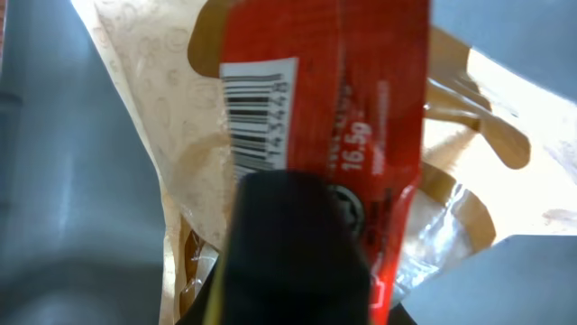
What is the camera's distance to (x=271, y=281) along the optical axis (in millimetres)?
52

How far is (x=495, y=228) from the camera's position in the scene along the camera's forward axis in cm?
10.4

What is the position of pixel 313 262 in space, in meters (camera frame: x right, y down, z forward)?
(0.004, 0.018, 0.054)

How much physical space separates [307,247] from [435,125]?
0.216 ft

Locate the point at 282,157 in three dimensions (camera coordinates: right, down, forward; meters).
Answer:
(-0.002, -0.002, 0.086)

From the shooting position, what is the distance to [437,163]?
0.097 m

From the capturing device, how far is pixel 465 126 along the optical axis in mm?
97

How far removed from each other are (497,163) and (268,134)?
78 mm

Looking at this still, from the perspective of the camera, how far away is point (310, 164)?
0.083m

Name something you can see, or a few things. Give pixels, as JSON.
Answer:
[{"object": "pale crinkly bag", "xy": [144, 107]}, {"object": "red packet", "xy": [379, 107]}]

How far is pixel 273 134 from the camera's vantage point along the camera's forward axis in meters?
0.087

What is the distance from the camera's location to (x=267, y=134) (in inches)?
3.46

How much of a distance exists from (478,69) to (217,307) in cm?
10.9

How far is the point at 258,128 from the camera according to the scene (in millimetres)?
89
